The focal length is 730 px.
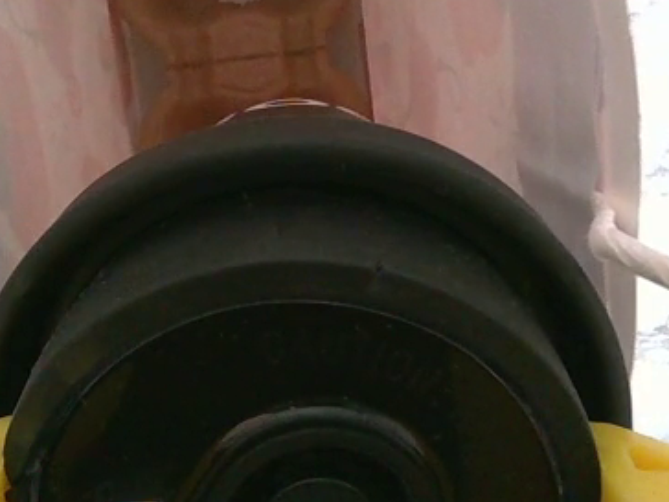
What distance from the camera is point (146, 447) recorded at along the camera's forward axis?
78 mm

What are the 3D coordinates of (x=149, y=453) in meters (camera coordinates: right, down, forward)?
(-0.020, 0.021, 0.078)

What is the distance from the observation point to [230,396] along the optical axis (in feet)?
0.25

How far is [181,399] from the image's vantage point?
0.250 ft

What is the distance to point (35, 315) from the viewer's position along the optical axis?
0.290 ft

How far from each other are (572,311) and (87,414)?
0.06m

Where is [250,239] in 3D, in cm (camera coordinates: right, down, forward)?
(-0.9, -0.1, 7.4)

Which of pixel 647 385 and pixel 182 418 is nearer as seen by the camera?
pixel 182 418

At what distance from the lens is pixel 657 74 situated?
369mm

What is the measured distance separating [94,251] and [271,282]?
27mm

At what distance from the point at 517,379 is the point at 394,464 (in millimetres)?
16

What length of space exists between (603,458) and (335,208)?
0.04 m

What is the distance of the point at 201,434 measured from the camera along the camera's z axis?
7.8 cm

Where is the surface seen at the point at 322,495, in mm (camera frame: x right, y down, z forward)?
(-1, 26, 80)

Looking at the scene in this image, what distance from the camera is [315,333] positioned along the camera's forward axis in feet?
0.24

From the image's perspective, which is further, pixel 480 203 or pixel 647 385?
pixel 647 385

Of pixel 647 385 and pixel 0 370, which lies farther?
pixel 647 385

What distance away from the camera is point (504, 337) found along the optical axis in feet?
0.25

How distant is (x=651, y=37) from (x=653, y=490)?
1.120ft

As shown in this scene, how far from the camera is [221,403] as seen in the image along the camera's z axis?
0.252ft
